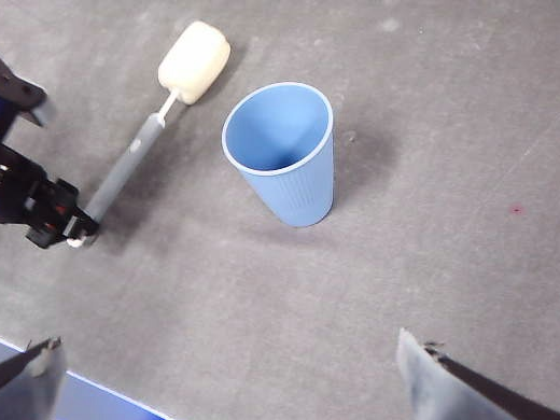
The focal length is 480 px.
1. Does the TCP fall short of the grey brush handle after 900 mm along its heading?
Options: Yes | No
No
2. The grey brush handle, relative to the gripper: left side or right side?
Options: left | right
left
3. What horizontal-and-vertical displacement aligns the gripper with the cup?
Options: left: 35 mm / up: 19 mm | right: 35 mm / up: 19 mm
right: 35 mm / up: 19 mm
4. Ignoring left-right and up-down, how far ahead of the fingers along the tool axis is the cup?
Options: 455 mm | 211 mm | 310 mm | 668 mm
310 mm
